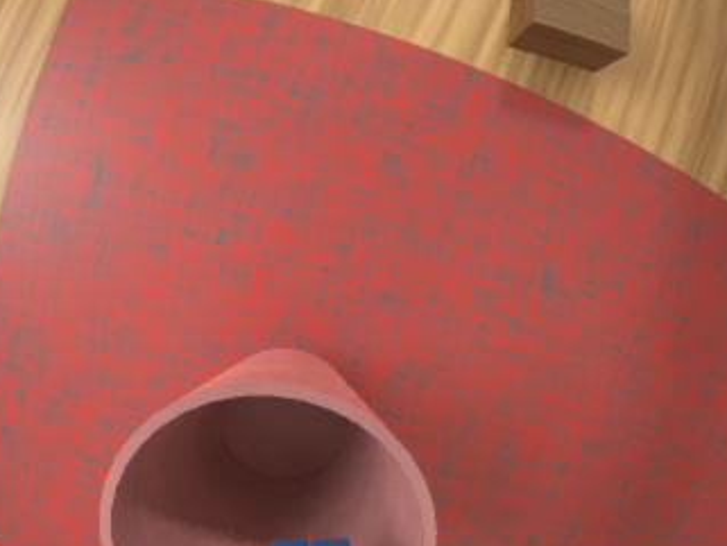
what is distance of the cup seen at x=257, y=492 to the camera
Report lengths in cm. Round it. Digits only.
=> 20
what is distance of the block seen at x=569, y=7 to the camera
Report lengths in cm. Round it. Digits only.
=> 20
what is distance of the point at x=23, y=302 to the camera
Report lengths in cm. Round it. Digits only.
=> 21
what is distance of the point at x=460, y=538 to the camera
Report lengths in cm. Round it. Digits only.
=> 23
what is distance of the point at x=229, y=234 to the camera
Report lengths in cm. Round it. Digits only.
=> 22
